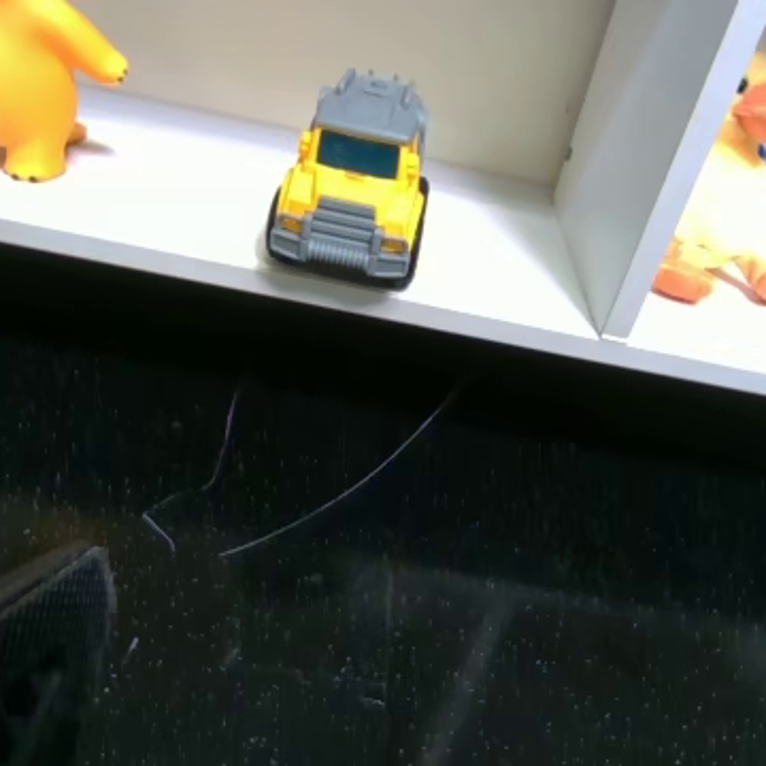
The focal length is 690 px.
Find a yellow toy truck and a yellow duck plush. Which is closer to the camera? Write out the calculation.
Yellow toy truck: at (345, 215), depth: about 26.0 cm
Yellow duck plush: at (720, 232), depth: about 35.5 cm
Comparison: 26.0 < 35.5
Closer to the camera: yellow toy truck
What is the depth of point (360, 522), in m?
0.315
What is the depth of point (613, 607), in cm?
30.4
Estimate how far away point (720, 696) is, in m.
0.277
